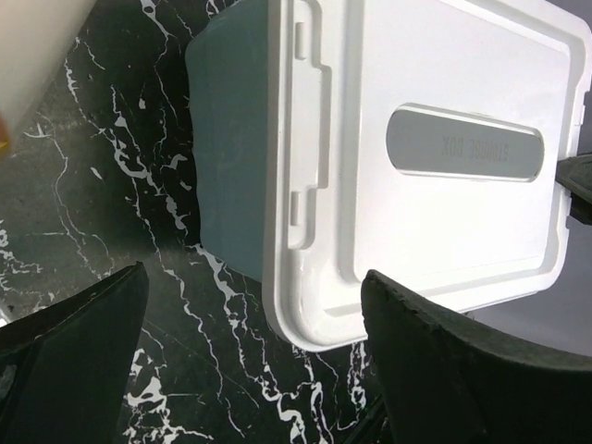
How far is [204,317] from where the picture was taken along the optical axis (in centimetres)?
33.2

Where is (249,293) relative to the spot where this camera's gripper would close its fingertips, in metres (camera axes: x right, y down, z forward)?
(-0.027, 0.047, 0.217)

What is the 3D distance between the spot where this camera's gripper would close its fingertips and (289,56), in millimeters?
94

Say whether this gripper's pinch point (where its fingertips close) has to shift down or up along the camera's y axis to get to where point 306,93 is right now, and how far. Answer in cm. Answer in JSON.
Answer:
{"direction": "up", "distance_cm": 7.6}

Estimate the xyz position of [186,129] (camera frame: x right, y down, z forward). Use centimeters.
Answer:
(-8.5, -7.1, 30.2)

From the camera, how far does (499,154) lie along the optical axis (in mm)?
292

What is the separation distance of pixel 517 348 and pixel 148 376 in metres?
0.285

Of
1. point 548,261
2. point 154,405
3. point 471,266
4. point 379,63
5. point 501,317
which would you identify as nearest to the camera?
point 379,63

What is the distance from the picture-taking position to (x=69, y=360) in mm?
84

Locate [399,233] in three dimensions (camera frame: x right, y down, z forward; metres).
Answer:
(0.059, 0.007, 0.237)

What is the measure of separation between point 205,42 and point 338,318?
0.199 meters

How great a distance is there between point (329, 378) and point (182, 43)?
382mm

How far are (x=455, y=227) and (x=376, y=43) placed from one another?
0.128 m

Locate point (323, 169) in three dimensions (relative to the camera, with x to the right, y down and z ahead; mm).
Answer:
(12, -24, 191)

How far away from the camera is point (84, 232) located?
0.834 ft

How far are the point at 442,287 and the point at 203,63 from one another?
21.9 cm

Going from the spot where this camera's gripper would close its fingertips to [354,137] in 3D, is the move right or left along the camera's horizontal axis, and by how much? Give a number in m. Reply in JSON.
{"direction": "right", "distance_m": 0.046}

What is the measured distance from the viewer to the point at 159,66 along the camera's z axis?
0.281m

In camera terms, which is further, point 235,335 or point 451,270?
point 235,335

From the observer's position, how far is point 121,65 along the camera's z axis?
0.859ft

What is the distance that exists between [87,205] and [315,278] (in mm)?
163

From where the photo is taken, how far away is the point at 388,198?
0.229 m

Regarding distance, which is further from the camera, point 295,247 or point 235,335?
point 235,335

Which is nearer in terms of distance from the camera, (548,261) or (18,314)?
(18,314)

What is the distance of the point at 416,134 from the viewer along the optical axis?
237mm

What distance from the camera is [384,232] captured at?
229mm

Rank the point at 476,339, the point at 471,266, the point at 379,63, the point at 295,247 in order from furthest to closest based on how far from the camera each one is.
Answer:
the point at 471,266, the point at 379,63, the point at 295,247, the point at 476,339
